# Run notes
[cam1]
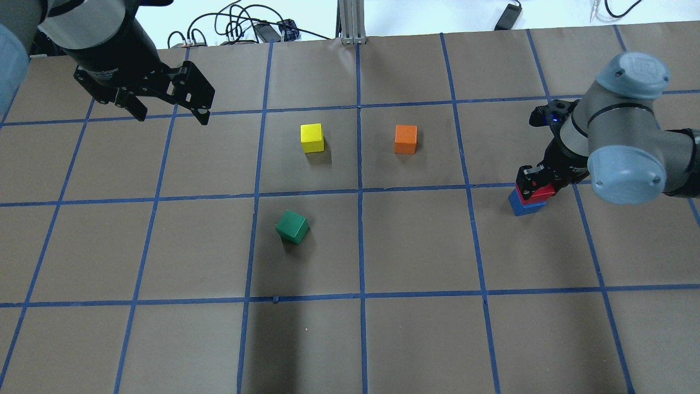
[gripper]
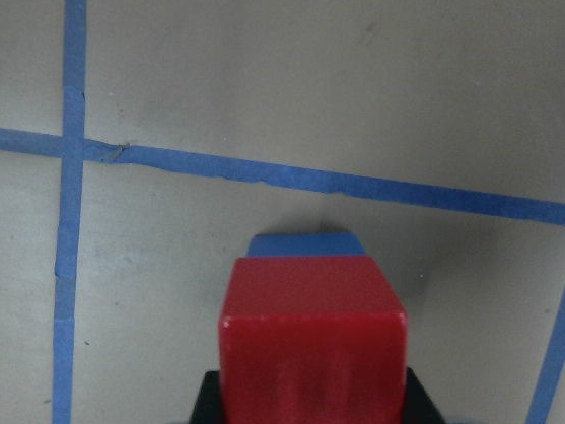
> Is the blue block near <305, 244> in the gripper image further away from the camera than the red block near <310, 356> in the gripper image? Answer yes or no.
Yes
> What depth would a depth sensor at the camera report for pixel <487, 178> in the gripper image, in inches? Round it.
8in
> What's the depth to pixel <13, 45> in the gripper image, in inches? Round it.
8in
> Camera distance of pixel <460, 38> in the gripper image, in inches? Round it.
8in
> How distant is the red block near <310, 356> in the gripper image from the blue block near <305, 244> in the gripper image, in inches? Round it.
3in
